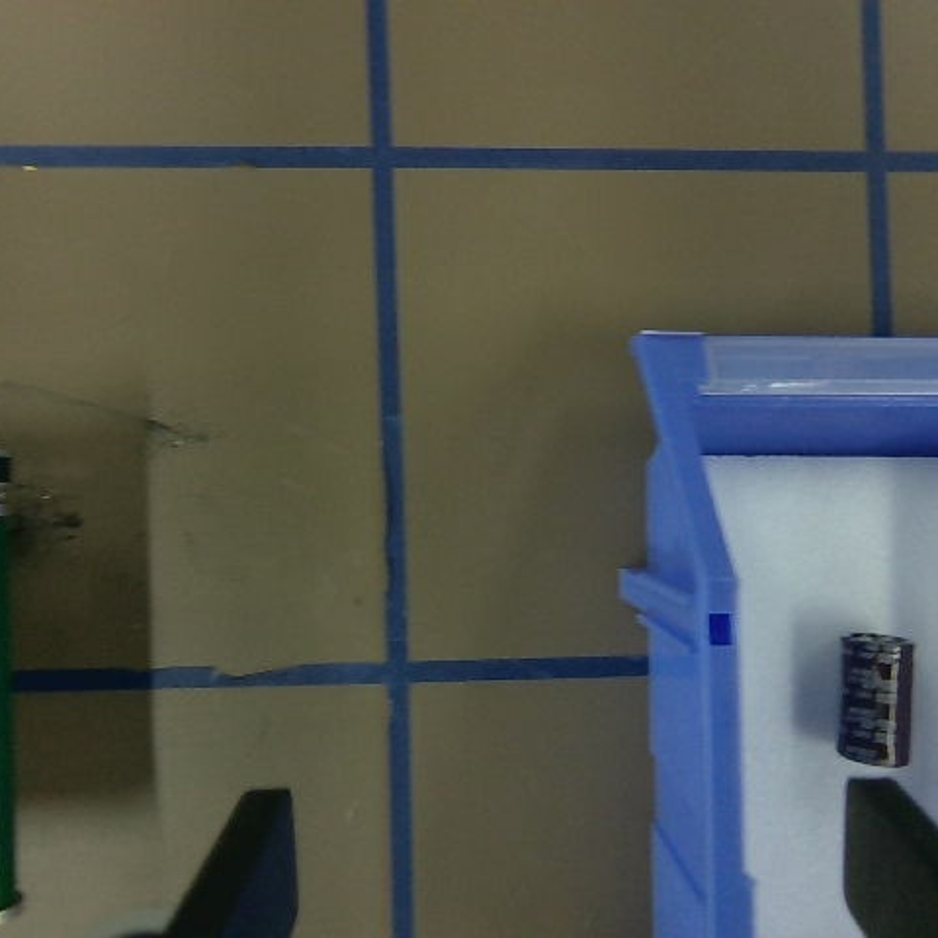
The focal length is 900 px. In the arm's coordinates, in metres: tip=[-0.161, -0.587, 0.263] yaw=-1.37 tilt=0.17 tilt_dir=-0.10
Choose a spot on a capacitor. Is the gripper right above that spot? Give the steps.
Capacitor: at (874, 724)
Spot straight below the gripper: (494, 637)
Gap right in the picture ≈ 0.166 m
Gap up in the picture ≈ -0.038 m
Picture right, in the arm's axes = (cos(yaw), sin(yaw)) = (cos(-1.37), sin(-1.37)) = (0.199, -0.980)
Picture up, in the arm's axes = (-sin(yaw), cos(yaw)) = (0.980, 0.199)
Move = gap right × picture right + gap up × picture up = 0.166 × (0.199, -0.980) + (-0.038) × (0.980, 0.199) = (-0.004, -0.170) m
Goal = tip + move = (-0.161, -0.587) + (-0.004, -0.170) = (-0.165, -0.757) m
Distance to move = √((-0.004)² + (-0.170)²) = 0.170 m
Lined up (within 0.02 m)? 0.170 ≥ 0.02, so no
